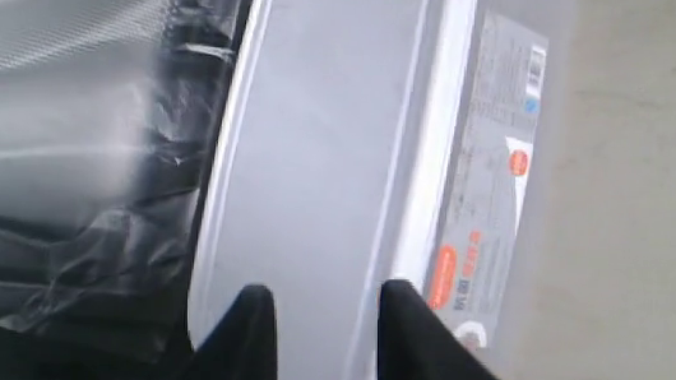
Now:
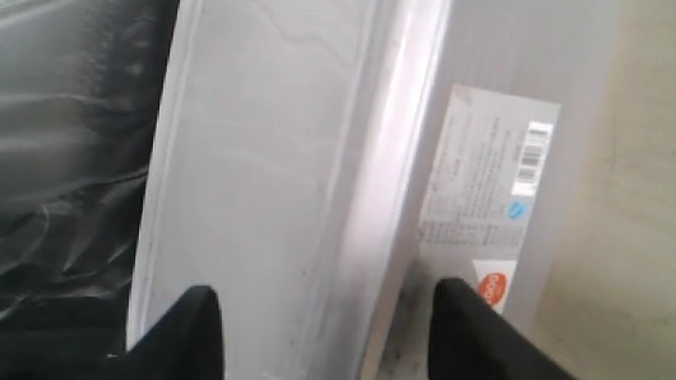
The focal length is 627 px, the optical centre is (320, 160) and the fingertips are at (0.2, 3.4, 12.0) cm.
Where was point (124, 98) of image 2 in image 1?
[185, 131]
